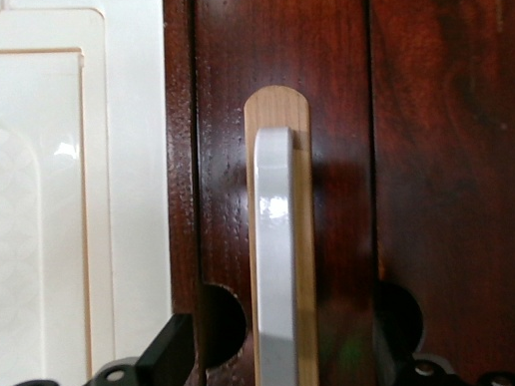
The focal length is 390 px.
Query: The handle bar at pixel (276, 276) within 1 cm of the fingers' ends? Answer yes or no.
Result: No.
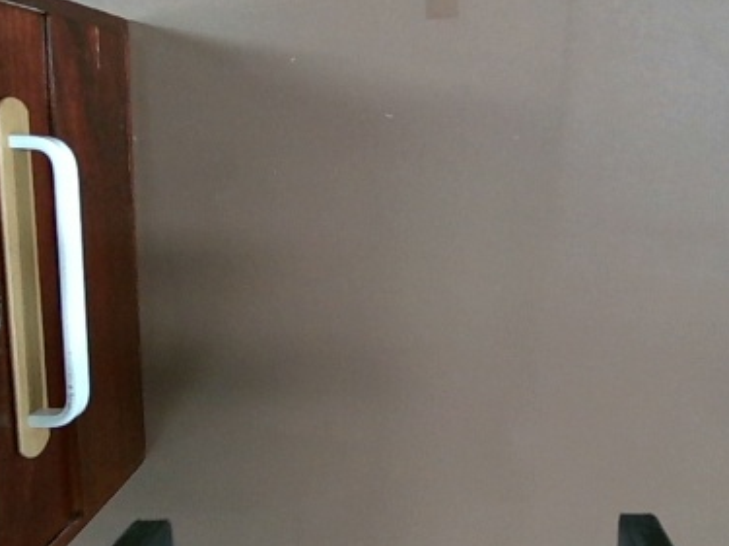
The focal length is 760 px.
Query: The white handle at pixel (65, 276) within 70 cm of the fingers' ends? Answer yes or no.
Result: Yes.
